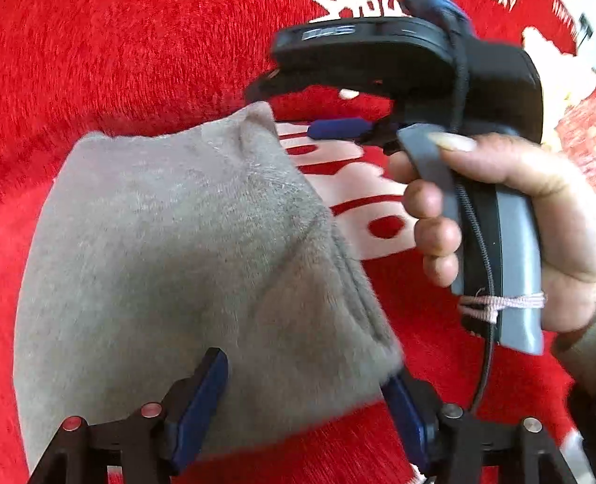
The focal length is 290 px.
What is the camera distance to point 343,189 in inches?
10.04

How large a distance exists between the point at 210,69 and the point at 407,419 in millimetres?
308

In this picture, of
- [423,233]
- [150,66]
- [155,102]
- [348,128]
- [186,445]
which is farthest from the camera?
[348,128]

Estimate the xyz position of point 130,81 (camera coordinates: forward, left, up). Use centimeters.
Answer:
(21.3, 15.8, 15.9)

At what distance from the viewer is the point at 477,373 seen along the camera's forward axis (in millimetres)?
142

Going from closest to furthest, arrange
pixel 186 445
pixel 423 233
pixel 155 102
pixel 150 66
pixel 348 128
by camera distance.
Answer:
pixel 186 445
pixel 423 233
pixel 150 66
pixel 155 102
pixel 348 128

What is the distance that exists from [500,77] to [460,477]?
0.126m

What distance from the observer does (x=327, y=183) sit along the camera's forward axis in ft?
0.851

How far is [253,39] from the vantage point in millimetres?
236

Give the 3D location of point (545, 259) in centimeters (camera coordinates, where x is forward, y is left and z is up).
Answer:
(9.3, -10.8, -0.4)

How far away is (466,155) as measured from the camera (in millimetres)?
88

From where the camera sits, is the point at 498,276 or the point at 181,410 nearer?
the point at 181,410

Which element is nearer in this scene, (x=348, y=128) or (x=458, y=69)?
(x=458, y=69)

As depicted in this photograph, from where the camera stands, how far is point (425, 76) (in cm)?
9.2

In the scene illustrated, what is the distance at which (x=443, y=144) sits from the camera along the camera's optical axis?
0.093 m

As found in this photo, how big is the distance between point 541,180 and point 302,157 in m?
0.236

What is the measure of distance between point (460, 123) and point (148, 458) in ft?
0.487

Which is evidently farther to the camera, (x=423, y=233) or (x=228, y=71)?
(x=228, y=71)

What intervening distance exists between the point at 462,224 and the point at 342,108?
28.4 centimetres

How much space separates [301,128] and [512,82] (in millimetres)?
284

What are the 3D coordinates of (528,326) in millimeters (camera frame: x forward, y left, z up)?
(89, -96, -32)

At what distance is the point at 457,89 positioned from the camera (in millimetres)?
88

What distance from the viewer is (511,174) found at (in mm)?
83
